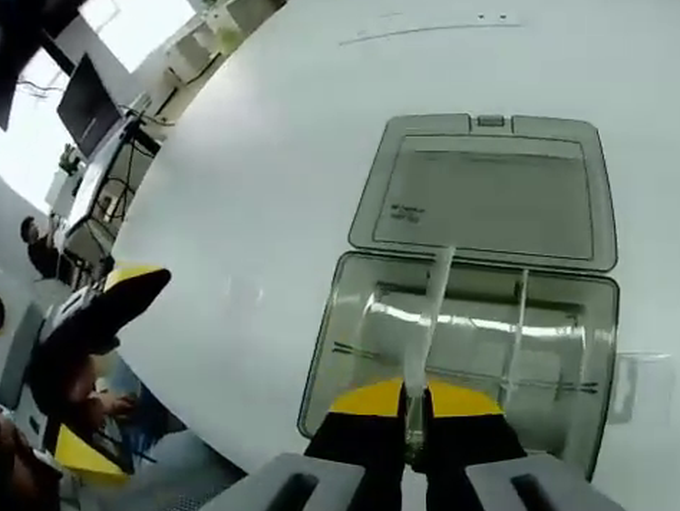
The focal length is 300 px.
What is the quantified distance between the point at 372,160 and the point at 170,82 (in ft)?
16.50

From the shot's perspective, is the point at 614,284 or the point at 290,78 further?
the point at 290,78

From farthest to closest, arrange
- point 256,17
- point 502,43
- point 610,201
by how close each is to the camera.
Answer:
point 256,17
point 502,43
point 610,201

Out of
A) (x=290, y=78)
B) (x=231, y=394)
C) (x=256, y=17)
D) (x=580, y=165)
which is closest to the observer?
(x=580, y=165)

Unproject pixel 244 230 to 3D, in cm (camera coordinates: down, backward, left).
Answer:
(-2.6, -31.8, 10.4)

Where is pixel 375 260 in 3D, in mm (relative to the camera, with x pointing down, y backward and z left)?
(3, -185, -22)

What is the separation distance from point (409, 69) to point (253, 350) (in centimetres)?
35.0

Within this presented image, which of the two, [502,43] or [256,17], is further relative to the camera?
[256,17]

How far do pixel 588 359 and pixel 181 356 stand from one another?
0.37 metres

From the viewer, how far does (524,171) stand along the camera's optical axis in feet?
0.56

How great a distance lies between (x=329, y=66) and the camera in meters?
0.40

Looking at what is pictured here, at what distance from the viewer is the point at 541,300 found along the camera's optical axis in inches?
6.31

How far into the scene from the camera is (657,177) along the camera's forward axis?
0.14m

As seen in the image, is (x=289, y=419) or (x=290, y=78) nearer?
(x=289, y=419)

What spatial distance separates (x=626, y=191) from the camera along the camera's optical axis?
0.15 m

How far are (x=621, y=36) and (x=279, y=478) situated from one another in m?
0.54

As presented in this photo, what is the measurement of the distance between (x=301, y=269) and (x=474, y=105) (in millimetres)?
223

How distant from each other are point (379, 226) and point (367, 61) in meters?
0.30

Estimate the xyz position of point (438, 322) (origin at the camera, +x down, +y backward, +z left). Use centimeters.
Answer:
(4.4, -18.8, -6.3)

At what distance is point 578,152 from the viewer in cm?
15.2

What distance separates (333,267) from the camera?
0.24 m

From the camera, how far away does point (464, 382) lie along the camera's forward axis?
166 mm

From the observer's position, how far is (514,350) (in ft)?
0.52
